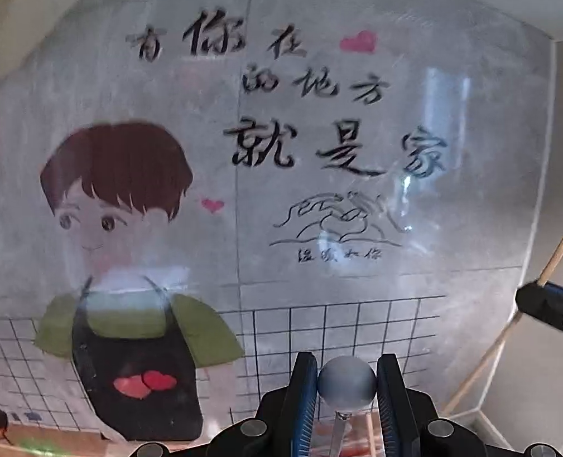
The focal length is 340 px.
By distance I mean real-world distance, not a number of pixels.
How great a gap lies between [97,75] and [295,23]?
19.5 cm

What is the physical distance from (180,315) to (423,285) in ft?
0.944

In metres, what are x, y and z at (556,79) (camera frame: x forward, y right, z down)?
(0.327, 0.357, -0.225)

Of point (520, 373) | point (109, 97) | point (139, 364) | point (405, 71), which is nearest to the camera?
point (109, 97)

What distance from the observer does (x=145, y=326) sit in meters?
0.352

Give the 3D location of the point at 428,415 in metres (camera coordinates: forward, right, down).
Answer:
(0.075, 0.038, 0.049)

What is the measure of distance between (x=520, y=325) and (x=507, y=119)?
0.308 m

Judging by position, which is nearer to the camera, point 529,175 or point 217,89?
point 217,89

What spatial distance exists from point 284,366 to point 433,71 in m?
0.381

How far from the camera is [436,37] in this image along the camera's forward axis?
0.307 metres

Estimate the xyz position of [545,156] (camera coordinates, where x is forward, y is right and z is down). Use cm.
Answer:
(36.3, 35.2, -11.3)

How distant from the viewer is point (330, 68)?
1.008ft

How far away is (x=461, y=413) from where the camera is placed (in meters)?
0.478

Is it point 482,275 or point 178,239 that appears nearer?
point 178,239

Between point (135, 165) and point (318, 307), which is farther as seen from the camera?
point (318, 307)

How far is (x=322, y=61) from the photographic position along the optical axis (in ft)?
0.997

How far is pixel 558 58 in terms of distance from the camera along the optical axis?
1.034ft

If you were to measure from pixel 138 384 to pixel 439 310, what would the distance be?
1.317ft

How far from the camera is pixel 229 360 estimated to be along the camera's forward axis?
37.8 cm

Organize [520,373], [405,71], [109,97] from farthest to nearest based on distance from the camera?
[520,373] > [405,71] > [109,97]

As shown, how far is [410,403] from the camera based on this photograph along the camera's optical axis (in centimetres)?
8.0

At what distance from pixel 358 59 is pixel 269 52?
8.7cm

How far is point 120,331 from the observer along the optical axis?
0.349 metres
